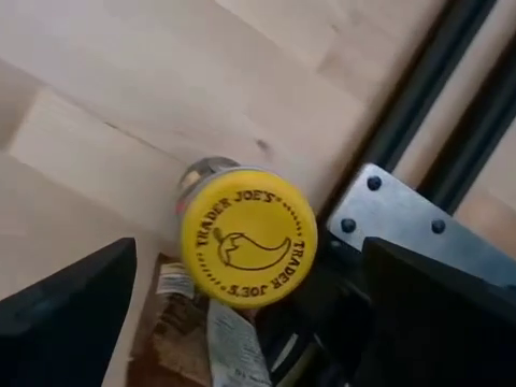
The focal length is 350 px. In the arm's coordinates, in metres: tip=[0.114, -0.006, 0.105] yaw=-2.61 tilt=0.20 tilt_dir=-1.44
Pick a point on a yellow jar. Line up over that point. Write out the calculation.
Yellow jar: at (247, 235)
Going straight down, the gripper lands at: (249, 237)
Gap right in the image ≈ 0.000 m
Gap up in the image ≈ 0.001 m
Image right, in the arm's axes = (cos(yaw), sin(yaw)) = (cos(-2.61), sin(-2.61)) = (-0.862, -0.507)
Image up, in the arm's axes = (-sin(yaw), cos(yaw)) = (0.507, -0.862)
Move = gap right × image right + gap up × image up = 0.000 × (-0.862, -0.507) + 0.001 × (0.507, -0.862) = (0.001, -0.001) m
New position = tip + move = (0.114, -0.006) + (0.001, -0.001) = (0.115, -0.007) m
Length of the move = √(0.001² + (-0.001)²) = 0.001 m
Lined up before the move (within 0.02 m)? 0.001 < 0.02, so yes
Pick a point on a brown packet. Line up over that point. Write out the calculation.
Brown packet: at (197, 339)
Going straight down, the gripper lands at: (249, 237)
Gap right in the image ≈ -0.018 m
Gap up in the image ≈ -0.053 m
Image right, in the arm's axes = (cos(yaw), sin(yaw)) = (cos(-2.61), sin(-2.61)) = (-0.862, -0.507)
Image up, in the arm's axes = (-sin(yaw), cos(yaw)) = (0.507, -0.862)
Move = gap right × image right + gap up × image up = -0.018 × (-0.862, -0.507) + (-0.053) × (0.507, -0.862) = (-0.011, 0.055) m
New position = tip + move = (0.114, -0.006) + (-0.011, 0.055) = (0.103, 0.049) m
Length of the move = √((-0.011)² + 0.055²) = 0.056 m
Lined up before the move (within 0.02 m)? 0.056 ≥ 0.02, so no
